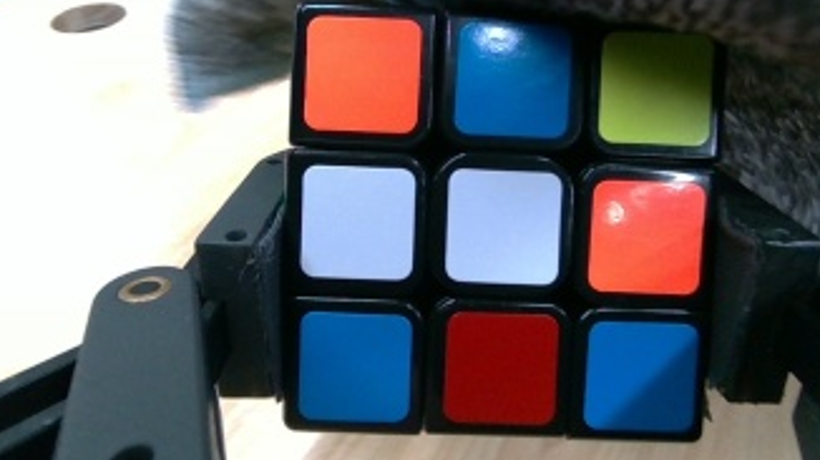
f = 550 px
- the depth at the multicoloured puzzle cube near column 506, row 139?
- The camera is 8.0cm from the multicoloured puzzle cube near column 506, row 139.
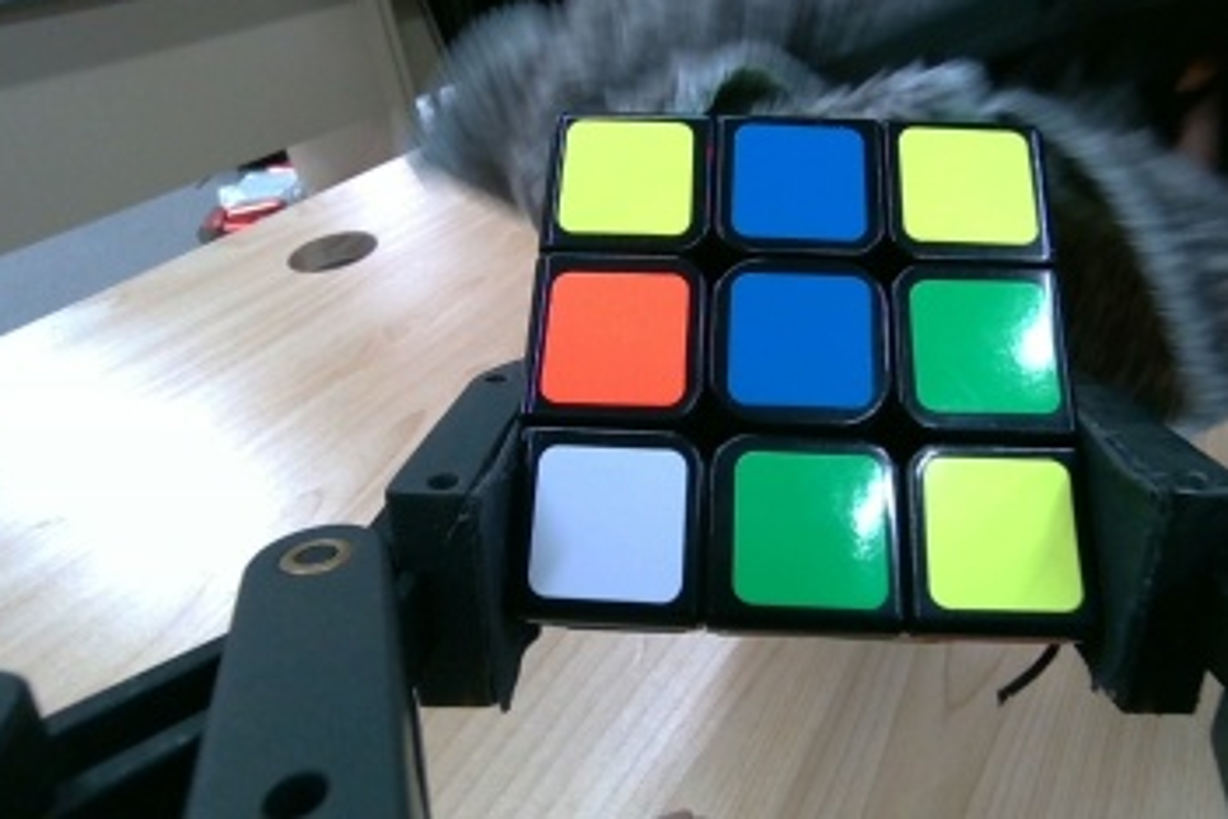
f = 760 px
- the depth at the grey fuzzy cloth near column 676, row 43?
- The camera is 13.1cm from the grey fuzzy cloth near column 676, row 43.
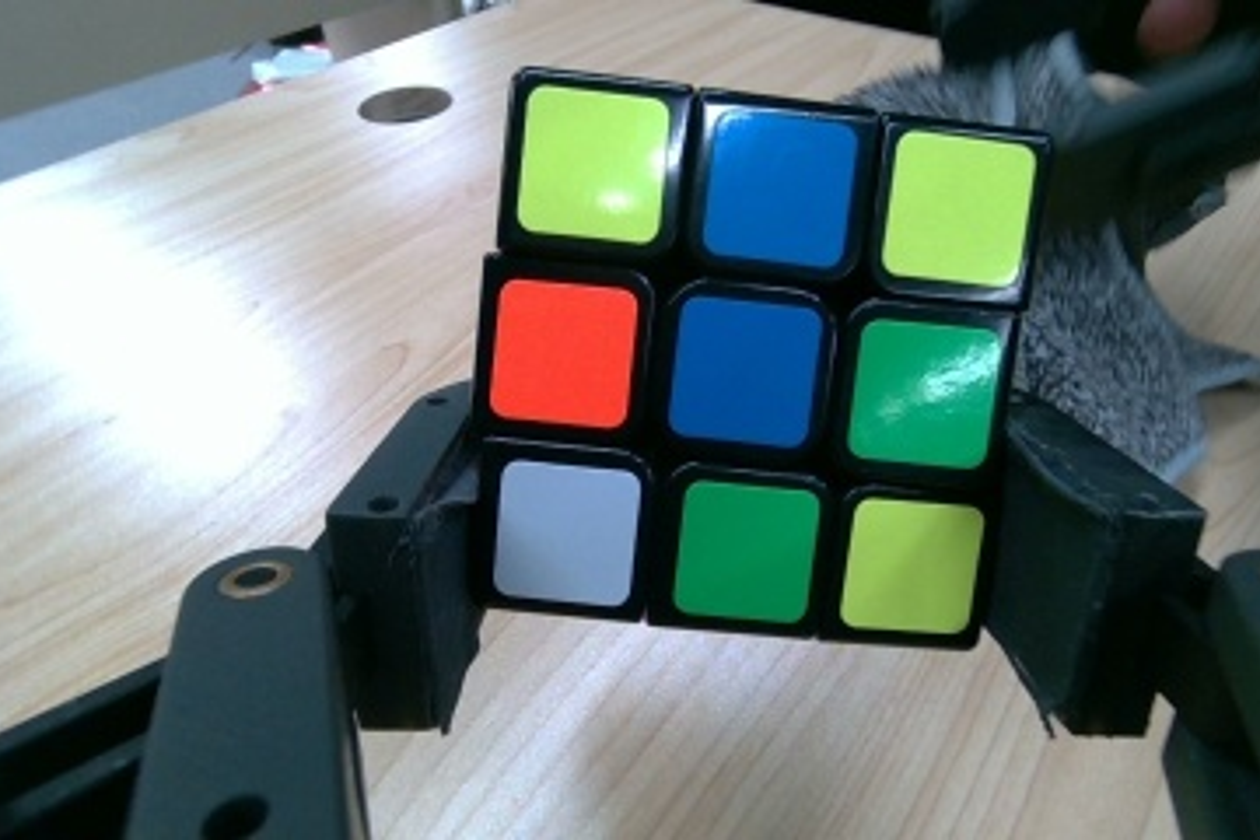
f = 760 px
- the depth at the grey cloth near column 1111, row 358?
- The camera is 21.7cm from the grey cloth near column 1111, row 358.
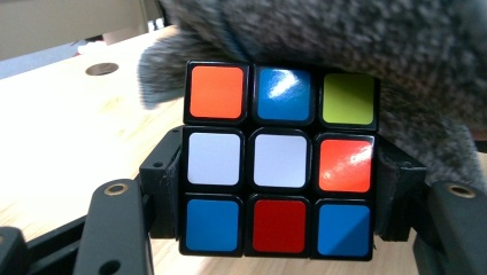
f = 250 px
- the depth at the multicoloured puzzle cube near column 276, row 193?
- The camera is 8.1cm from the multicoloured puzzle cube near column 276, row 193.
